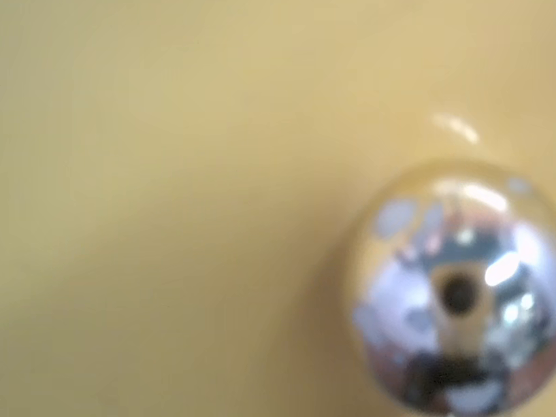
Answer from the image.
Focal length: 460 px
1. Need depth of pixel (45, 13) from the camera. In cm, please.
About 5.2cm.
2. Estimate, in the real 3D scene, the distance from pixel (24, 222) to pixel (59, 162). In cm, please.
About 0.7cm.
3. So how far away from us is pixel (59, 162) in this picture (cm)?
About 5.4cm.
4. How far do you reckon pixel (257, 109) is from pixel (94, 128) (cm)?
About 1.5cm.
